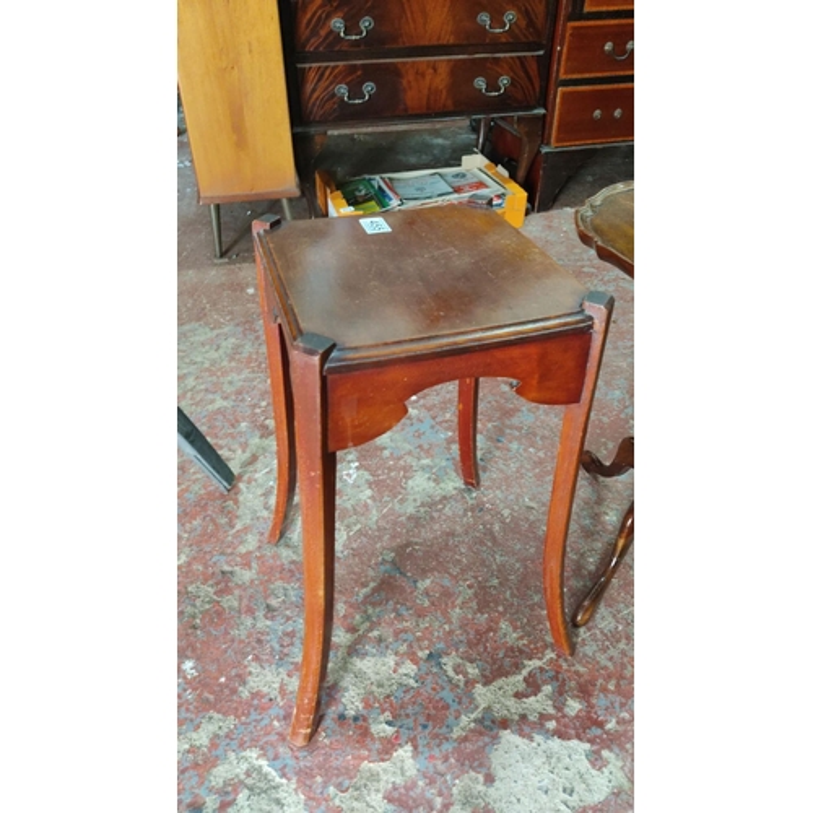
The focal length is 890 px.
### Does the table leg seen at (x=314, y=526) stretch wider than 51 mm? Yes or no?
no

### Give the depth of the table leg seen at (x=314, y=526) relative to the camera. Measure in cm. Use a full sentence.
The table leg seen at (x=314, y=526) is at a depth of 99.4 cm.

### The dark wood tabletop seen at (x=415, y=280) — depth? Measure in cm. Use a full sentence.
The dark wood tabletop seen at (x=415, y=280) has a depth from the camera of 103.6 cm.

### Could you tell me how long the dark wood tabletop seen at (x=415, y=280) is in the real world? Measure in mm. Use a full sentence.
The length of the dark wood tabletop seen at (x=415, y=280) is about 364 mm.

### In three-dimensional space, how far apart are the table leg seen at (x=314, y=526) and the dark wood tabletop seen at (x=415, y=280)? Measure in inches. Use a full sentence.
The 3D distance between the table leg seen at (x=314, y=526) and the dark wood tabletop seen at (x=415, y=280) comes to 12.1 in.

